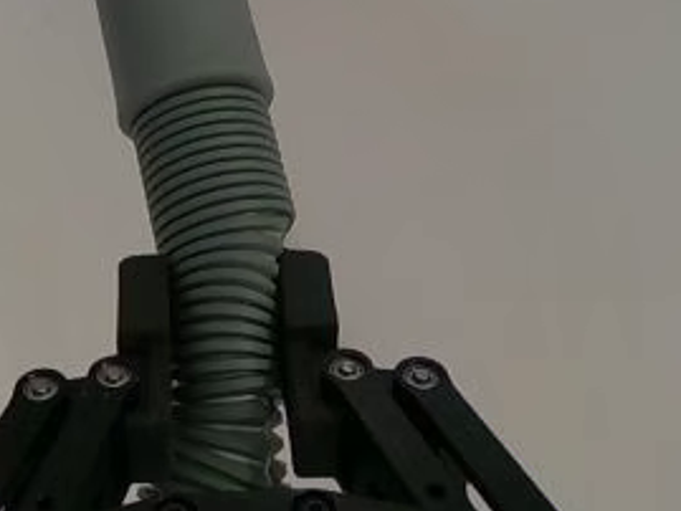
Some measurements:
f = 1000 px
How far off is the spot at pixel (446, 244) from the cuff at (173, 6), in inches? Tell me briefly. Roughly 23.6 inches in a straight line.
Quick one: depth of the cuff at (173, 6), in inches? Answer in a sentence. That's 7.0 inches.
Find the distance between the spot at pixel (621, 408) and the camera. Report lengths in inches. Answer in a sentence. Its depth is about 26.4 inches.
